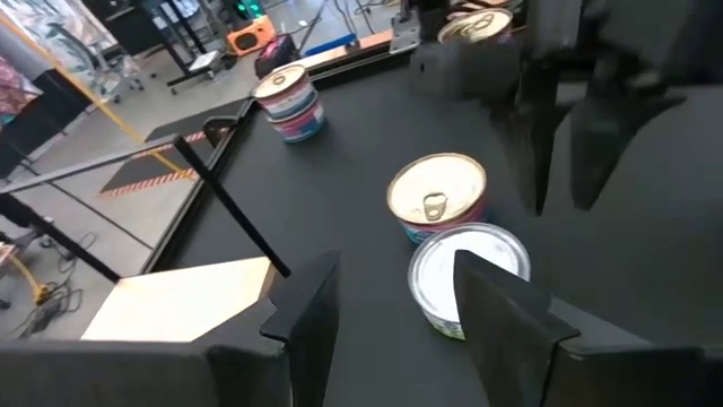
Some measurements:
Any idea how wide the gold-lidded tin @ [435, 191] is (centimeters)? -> 8.6 cm
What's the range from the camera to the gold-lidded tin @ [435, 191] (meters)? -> 0.320 m
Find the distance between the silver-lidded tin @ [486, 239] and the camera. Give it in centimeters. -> 27.7 cm
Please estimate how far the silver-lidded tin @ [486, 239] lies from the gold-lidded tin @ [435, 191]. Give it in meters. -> 0.065 m
